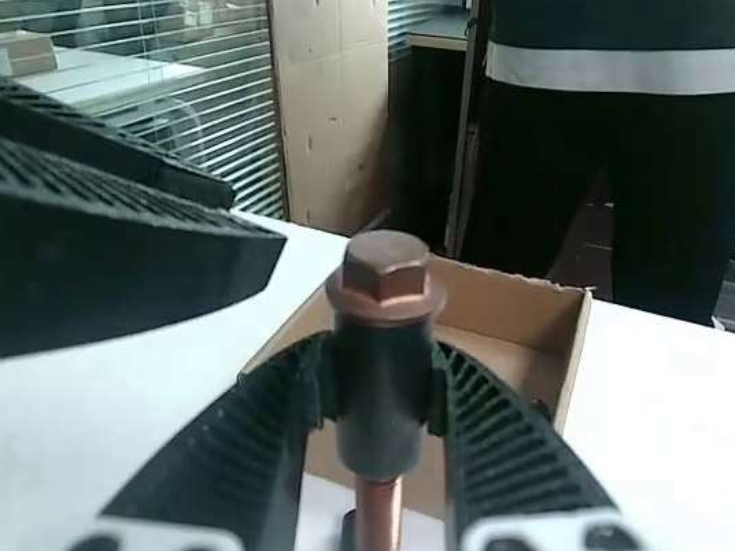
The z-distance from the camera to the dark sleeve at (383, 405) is 12.9 cm.
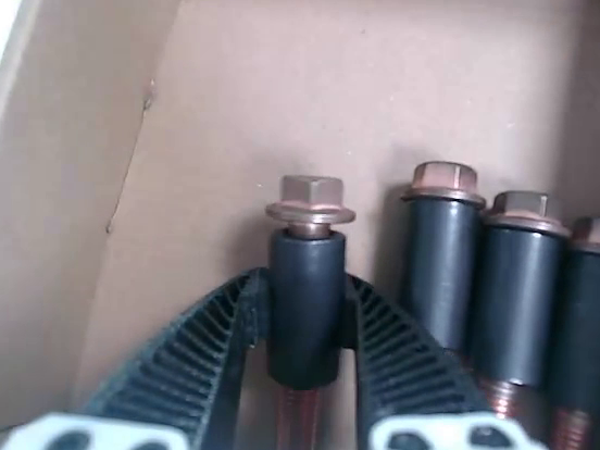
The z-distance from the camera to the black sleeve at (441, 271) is 11.4 cm.
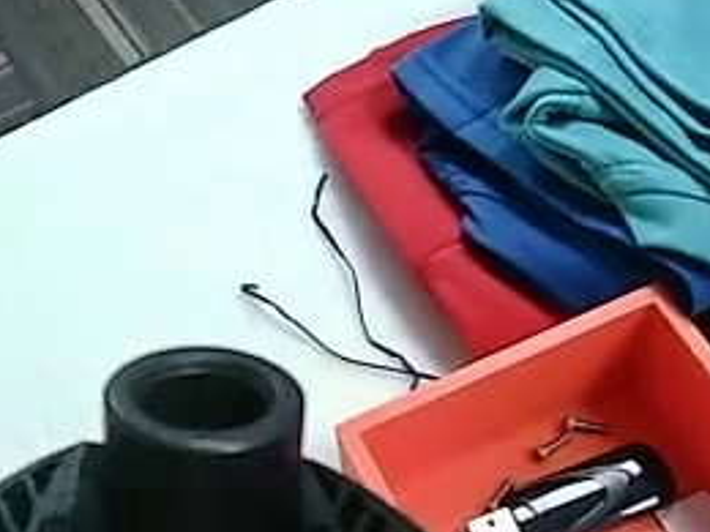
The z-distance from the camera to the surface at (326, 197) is 43.0 cm.
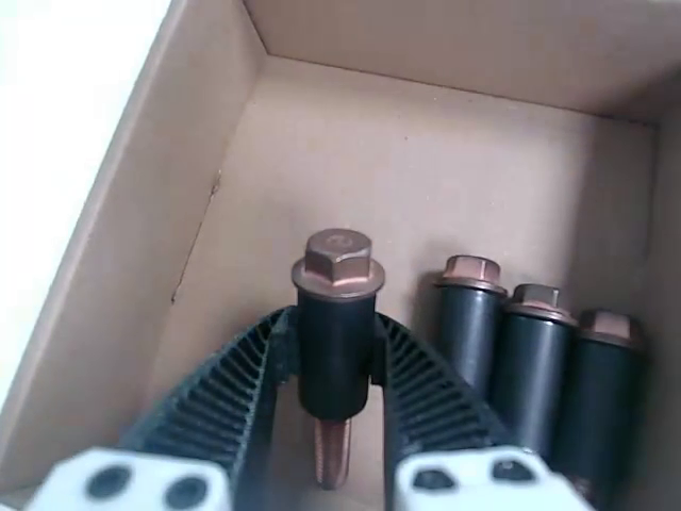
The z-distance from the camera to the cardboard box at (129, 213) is 12.9 cm.
